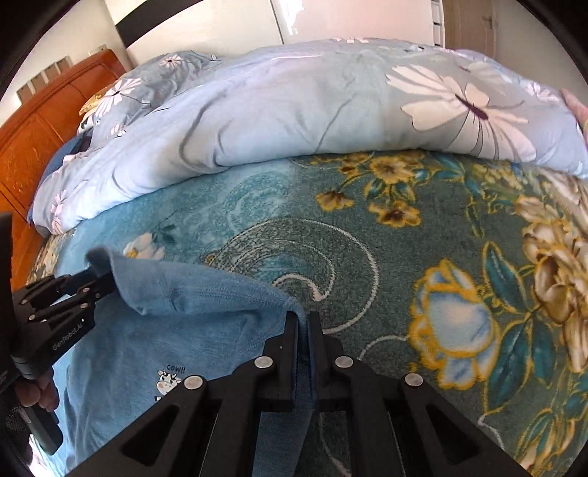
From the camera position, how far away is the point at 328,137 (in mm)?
202

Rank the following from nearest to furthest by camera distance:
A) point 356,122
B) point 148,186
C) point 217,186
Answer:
point 356,122
point 217,186
point 148,186

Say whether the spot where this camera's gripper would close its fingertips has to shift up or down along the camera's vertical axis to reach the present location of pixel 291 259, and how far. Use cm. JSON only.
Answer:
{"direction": "up", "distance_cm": 3.6}

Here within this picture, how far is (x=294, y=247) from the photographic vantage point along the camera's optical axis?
0.176 metres

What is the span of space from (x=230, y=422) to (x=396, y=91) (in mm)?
294

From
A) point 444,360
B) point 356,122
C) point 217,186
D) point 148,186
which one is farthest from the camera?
point 148,186

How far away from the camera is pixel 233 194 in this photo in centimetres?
22.8

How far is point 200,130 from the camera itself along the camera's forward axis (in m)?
0.243

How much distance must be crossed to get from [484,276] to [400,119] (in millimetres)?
161

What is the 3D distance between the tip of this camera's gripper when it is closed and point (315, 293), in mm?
29

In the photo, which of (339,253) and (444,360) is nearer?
(444,360)

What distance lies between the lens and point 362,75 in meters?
0.209

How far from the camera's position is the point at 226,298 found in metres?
0.128

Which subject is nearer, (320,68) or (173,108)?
(320,68)

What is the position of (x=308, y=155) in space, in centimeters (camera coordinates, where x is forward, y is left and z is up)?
(22.9, -1.1, 11.4)

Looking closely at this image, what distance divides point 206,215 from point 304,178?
109mm

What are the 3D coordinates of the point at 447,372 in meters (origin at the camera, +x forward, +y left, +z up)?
(0.104, -0.092, -0.070)

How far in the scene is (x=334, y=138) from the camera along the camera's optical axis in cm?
20.2

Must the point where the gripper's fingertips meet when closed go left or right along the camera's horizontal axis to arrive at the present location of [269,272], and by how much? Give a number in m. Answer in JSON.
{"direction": "left", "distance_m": 0.023}

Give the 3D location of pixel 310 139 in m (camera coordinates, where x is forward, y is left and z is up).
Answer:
(0.207, -0.013, 0.122)

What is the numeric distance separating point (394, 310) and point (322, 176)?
0.142 metres

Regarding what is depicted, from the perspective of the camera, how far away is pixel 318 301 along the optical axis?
15.0cm

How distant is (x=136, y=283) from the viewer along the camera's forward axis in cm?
12.6

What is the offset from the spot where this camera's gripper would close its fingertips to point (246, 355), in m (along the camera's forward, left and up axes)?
(0.007, 0.035, -0.026)

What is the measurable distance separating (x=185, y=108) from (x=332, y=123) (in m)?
0.314

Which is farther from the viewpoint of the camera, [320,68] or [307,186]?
[320,68]

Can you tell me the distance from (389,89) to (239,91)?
0.230m
